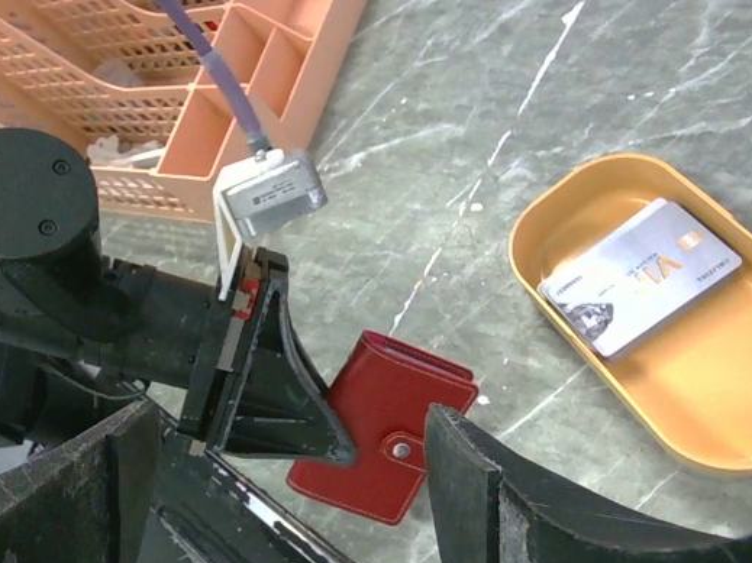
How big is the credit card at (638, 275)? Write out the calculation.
Physical span ≈ 8.7 cm
Opposite edges: (571, 324), (706, 228)
Span in pixels = √((706 - 571)² + (324 - 228)²) = 166 px
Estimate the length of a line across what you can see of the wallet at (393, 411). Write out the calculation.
Physical span ≈ 10.5 cm
Opposite edges: (344, 509), (424, 351)
Span in pixels = √((424 - 344)² + (509 - 351)²) = 177 px
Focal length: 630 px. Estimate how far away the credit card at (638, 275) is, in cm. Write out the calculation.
Distance = focal length · physical span / span in pixels = 630 · 8.7 / 166 = 33.0 cm
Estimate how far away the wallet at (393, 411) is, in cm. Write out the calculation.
Distance = focal length · physical span / span in pixels = 630 · 10.5 / 177 = 37.4 cm
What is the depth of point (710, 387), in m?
0.337
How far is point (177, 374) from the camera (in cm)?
31.3
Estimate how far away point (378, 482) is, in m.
0.369
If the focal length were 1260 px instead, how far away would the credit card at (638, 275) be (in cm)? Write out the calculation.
Distance = focal length · physical span / span in pixels = 1260 · 8.7 / 166 = 66.0 cm
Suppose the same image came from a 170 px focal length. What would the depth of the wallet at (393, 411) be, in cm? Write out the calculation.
Distance = focal length · physical span / span in pixels = 170 · 10.5 / 177 = 10.1 cm
